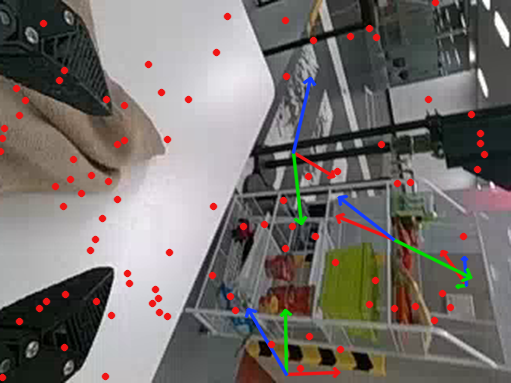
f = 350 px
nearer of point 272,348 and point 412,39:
Point 272,348
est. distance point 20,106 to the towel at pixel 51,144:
39 mm
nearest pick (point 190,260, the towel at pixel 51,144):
The towel at pixel 51,144
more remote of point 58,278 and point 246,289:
Point 246,289
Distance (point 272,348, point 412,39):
10583 mm
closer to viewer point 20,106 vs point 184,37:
Point 20,106
